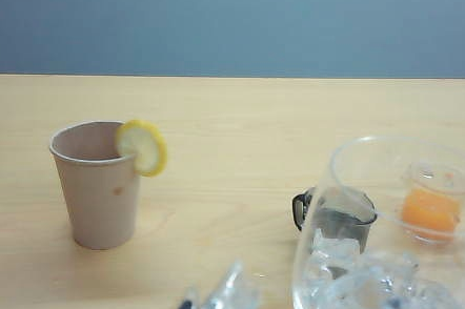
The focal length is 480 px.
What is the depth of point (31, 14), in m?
1.58
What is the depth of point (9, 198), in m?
0.47
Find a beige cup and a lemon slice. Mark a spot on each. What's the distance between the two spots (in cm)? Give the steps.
Beige cup: at (100, 180), depth ~ 37.6 cm
Lemon slice: at (140, 139), depth ~ 37.6 cm
Gap in the image plane ~ 4.5 cm
Depth gap = 37.6 - 37.6 = 0.0 cm
Total distance = sqrt(gap in the image plane**2 + depth gap**2) = sqrt(4.5**2 + 0.0**2) = 4.5 cm
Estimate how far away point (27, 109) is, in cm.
64.9
